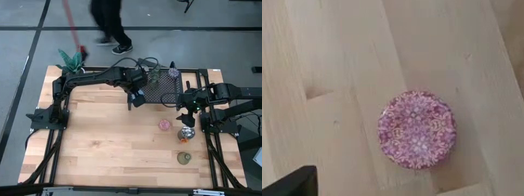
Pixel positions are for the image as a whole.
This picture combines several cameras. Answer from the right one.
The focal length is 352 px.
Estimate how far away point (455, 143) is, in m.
0.30
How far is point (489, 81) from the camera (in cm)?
30.5
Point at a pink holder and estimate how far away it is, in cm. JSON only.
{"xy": [416, 131], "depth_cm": 27.3}
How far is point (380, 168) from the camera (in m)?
0.31
